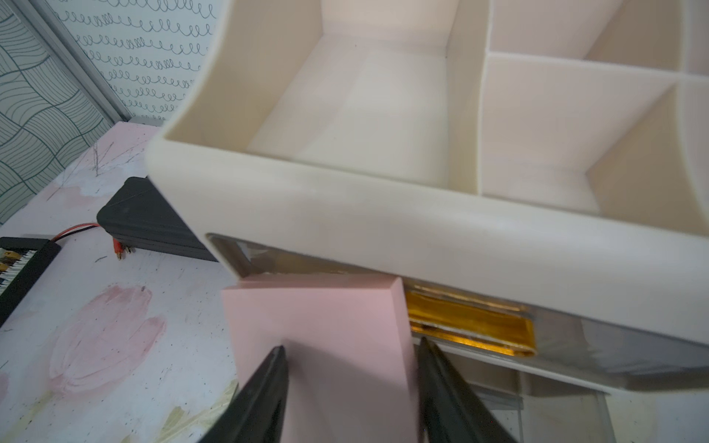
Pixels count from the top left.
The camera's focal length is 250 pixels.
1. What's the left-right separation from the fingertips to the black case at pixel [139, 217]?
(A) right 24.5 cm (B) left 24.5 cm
B
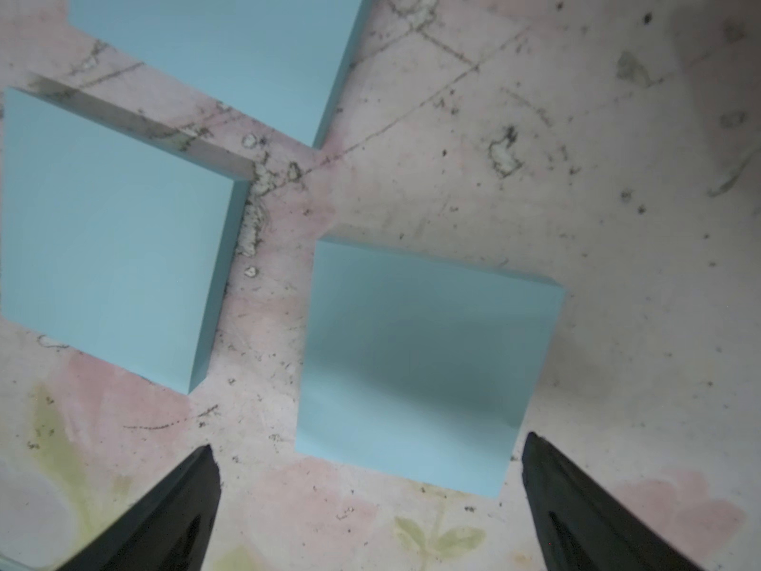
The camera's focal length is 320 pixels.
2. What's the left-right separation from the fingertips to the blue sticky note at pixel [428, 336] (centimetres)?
Right 1.9 cm
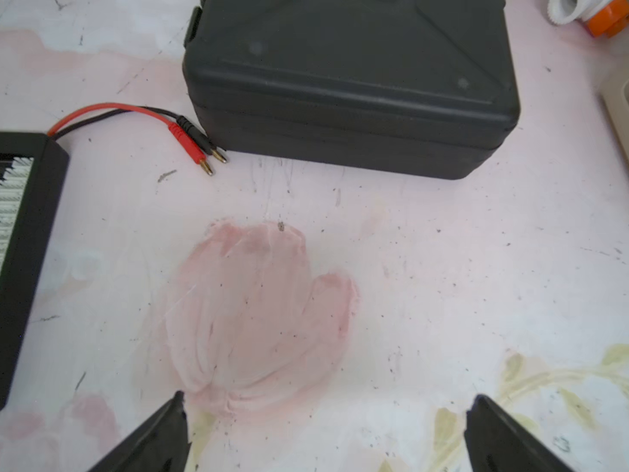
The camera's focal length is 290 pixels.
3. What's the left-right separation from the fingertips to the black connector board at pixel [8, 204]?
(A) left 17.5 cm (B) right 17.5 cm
A
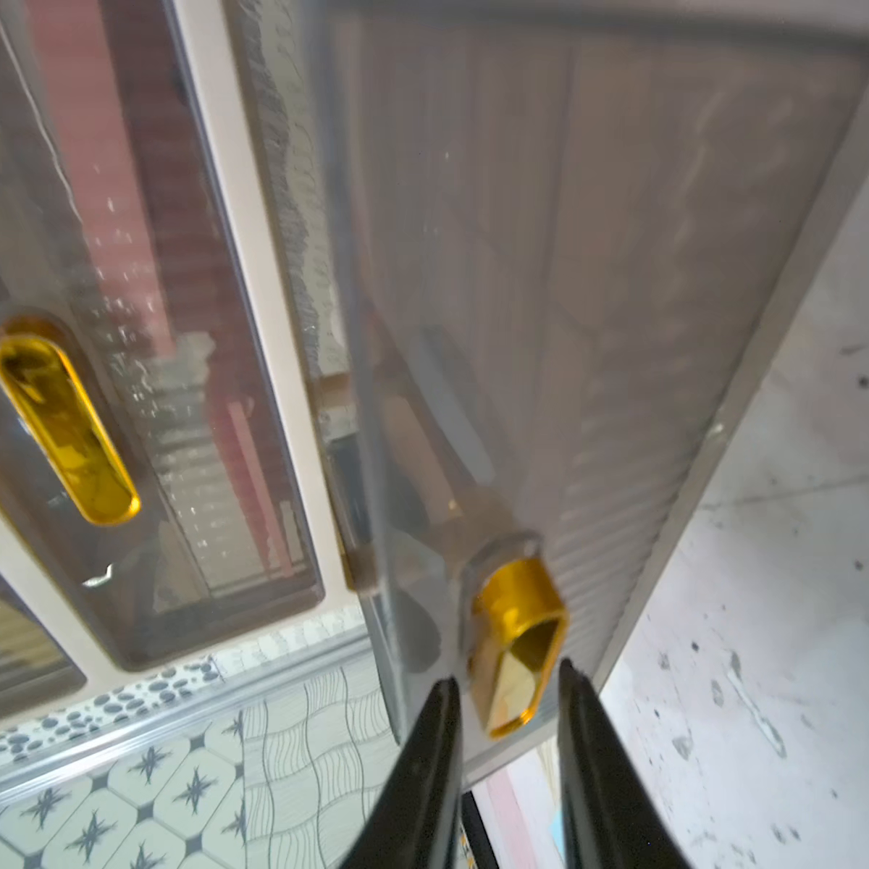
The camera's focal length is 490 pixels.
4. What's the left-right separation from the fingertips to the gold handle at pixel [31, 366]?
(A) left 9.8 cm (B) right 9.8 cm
A
